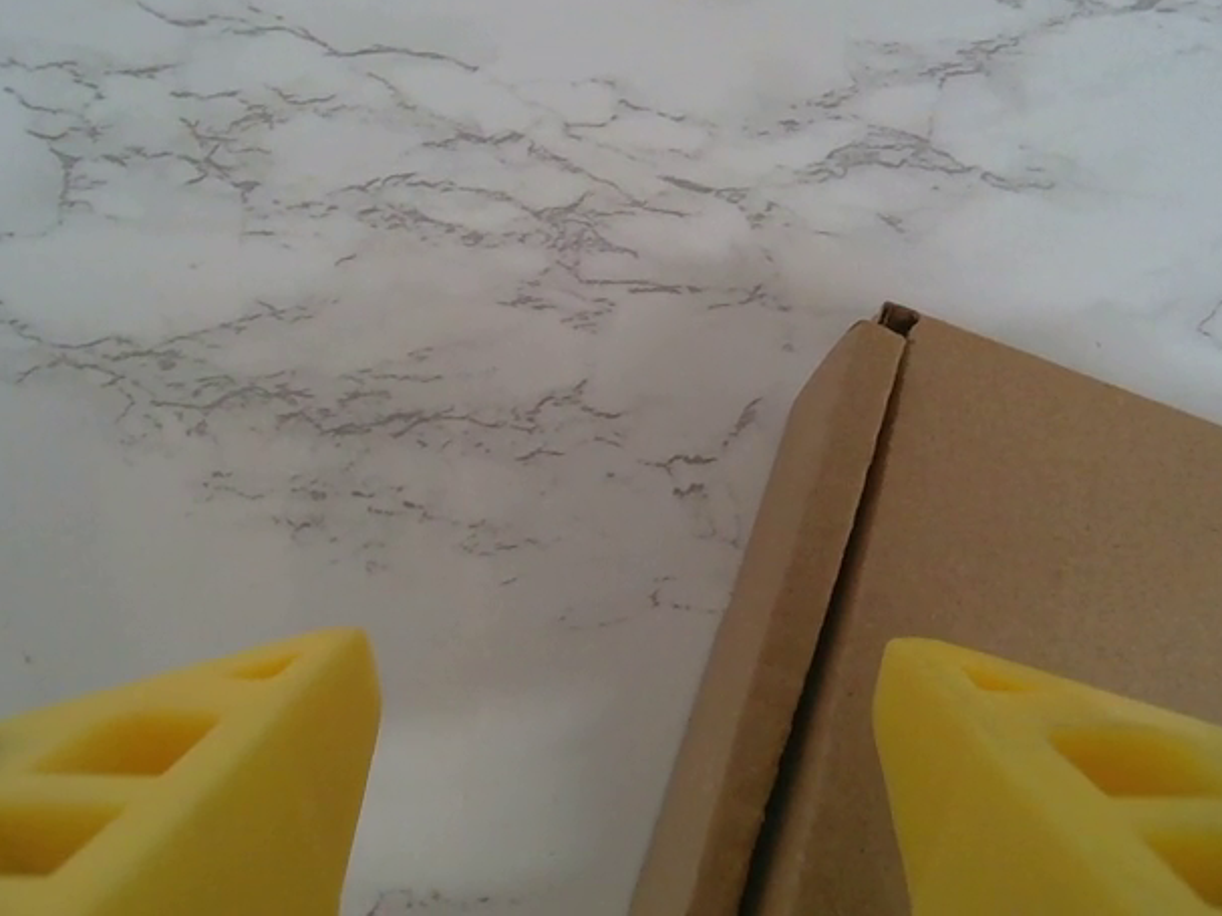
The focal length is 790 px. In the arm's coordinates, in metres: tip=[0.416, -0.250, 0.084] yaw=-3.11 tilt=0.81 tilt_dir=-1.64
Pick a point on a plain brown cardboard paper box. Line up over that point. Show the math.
Plain brown cardboard paper box: pixel (983, 498)
Going straight down, the gripper lands at: (593, 669)
Gap right in the picture: about 0.059 m
Gap up in the picture: about 0.028 m
Picture right, in the arm's axes = (cos(yaw), sin(yaw)) = (cos(-3.11), sin(-3.11)) = (-1.000, -0.032)
Picture up, in the arm's axes = (-sin(yaw), cos(yaw)) = (0.032, -1.000)
Move = gap right * picture right + gap up * picture up = 0.059 * (-1.000, -0.032) + 0.028 * (0.032, -1.000) = (-0.058, -0.030) m
Goal = tip + move = (0.416, -0.250) + (-0.058, -0.030) = (0.358, -0.280) m
Distance to move = sqrt((-0.058)^2 + (-0.030)^2) = 0.065 m
Already lined up (within 0.02 m)? 0.065 >= 0.02, so no
